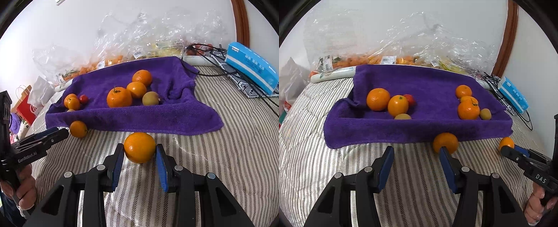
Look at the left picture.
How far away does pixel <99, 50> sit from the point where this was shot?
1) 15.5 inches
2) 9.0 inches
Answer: 1
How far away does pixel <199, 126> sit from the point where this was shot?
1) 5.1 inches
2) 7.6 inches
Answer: 1
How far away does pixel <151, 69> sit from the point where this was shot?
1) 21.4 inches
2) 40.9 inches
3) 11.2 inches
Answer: 3
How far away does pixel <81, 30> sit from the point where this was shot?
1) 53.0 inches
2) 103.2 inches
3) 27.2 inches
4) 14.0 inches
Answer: 4
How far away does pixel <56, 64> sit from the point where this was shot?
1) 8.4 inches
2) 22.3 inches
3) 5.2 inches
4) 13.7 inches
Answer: 4
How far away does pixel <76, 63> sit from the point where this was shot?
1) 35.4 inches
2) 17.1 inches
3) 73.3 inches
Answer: 2
